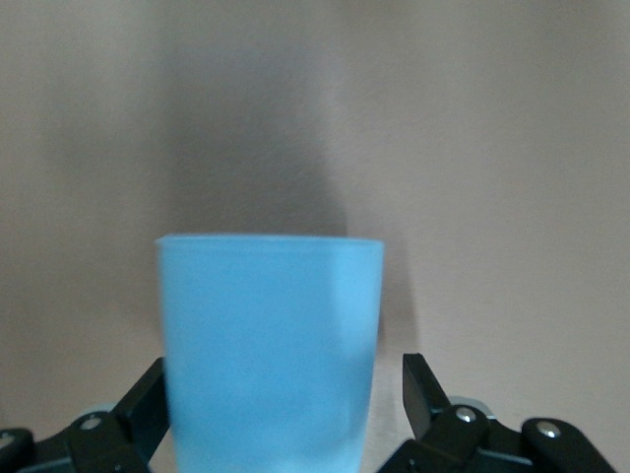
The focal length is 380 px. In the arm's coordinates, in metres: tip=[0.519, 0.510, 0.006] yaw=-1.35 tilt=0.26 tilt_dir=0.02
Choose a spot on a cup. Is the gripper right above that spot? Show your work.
Cup: pixel (269, 346)
Spot straight below the gripper: (292, 376)
Offset right in the picture ≈ -0.008 m
Offset up in the picture ≈ 0.020 m
Picture right, in the arm's axes = (cos(yaw), sin(yaw)) = (cos(-1.35), sin(-1.35)) = (0.219, -0.976)
Picture up, in the arm's axes = (-sin(yaw), cos(yaw)) = (0.976, 0.219)
Move = offset right * picture right + offset up * picture up = -0.008 * (0.219, -0.976) + 0.020 * (0.976, 0.219) = (0.018, 0.012) m
Goal = tip + move = (0.519, 0.510) + (0.018, 0.012) = (0.537, 0.522) m
Length of the move = sqrt(0.018^2 + 0.012^2) = 0.022 m
Lined up (within 0.02 m)? 0.022 >= 0.02, so no
